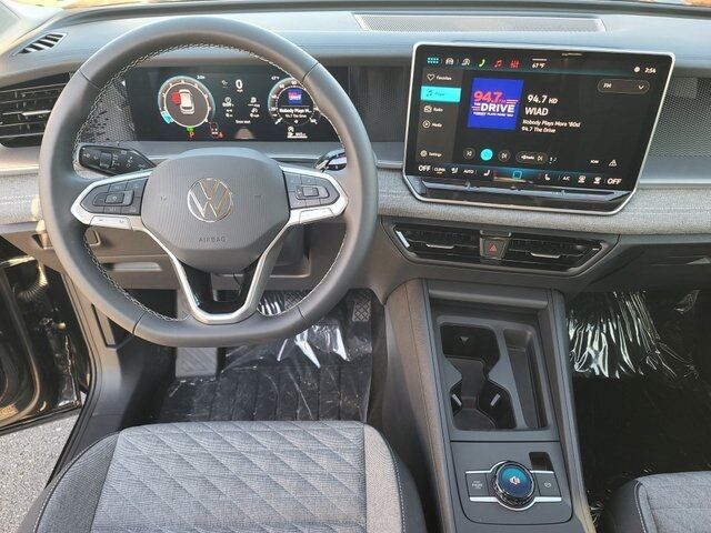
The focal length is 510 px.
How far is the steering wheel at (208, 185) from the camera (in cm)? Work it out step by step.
Edges: (38, 185), (379, 185)
Real size ≈ 39.2 cm
Size in pixels = 379 − 38 = 341 px
Depth = focal length × real size / size in pixels = 510 × 39.2 / 341 = 58.6 cm
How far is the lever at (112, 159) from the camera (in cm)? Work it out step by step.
Edges: (77, 159), (154, 164)
Real size ≈ 9.3 cm
Size in pixels = √((154 − 77)² + (164 − 159)²) = 77 px
Depth = focal length × real size / size in pixels = 510 × 9.3 / 77 = 61.6 cm
